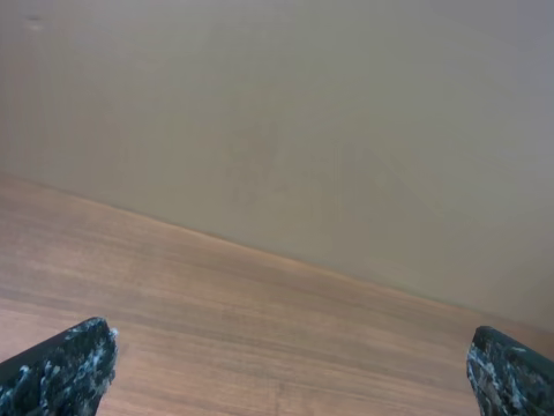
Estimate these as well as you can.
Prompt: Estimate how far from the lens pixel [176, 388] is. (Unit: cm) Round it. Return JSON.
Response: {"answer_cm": 36}

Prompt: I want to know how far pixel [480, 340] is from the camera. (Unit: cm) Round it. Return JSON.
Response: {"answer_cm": 9}

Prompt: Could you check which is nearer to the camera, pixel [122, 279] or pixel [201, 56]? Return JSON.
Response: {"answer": "pixel [122, 279]"}

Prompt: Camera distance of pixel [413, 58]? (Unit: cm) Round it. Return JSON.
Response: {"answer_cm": 55}

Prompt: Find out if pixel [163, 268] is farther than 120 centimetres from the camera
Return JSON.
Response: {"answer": false}

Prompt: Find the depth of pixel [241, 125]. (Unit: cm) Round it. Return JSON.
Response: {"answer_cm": 59}

